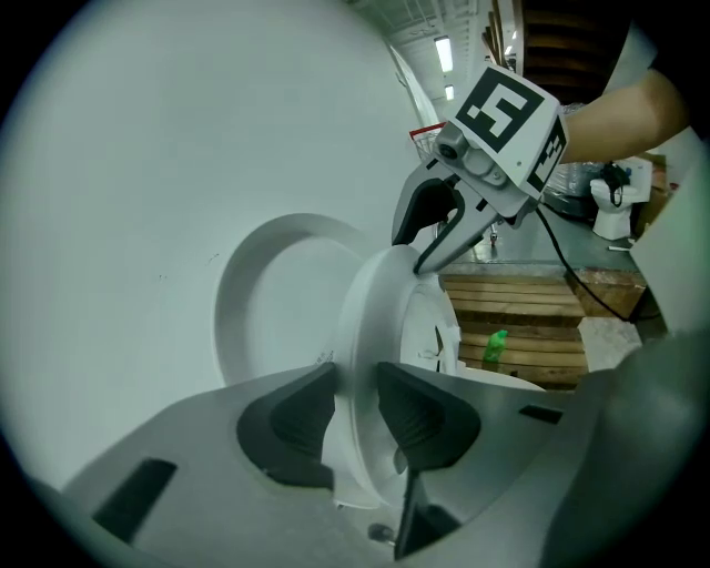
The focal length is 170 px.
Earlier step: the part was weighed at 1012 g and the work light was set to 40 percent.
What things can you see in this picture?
A large white surface with a round recess, a white ring-shaped part, two grippers, a person's arm, wooden slats, a green item and ceiling lights.
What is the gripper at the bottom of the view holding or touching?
A white, round, rimmed part
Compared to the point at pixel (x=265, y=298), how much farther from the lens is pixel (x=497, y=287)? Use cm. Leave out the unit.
72.0
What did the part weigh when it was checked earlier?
1012 g
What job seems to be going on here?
Handling a white round part with two grippers
